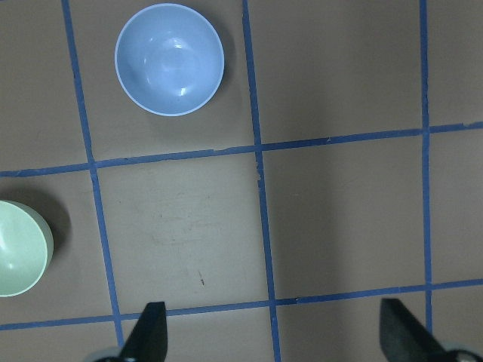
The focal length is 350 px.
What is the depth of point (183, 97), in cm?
47.8
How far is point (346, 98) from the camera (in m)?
0.50
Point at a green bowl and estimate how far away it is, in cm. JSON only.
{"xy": [26, 234], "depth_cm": 51.7}
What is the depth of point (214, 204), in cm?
51.8
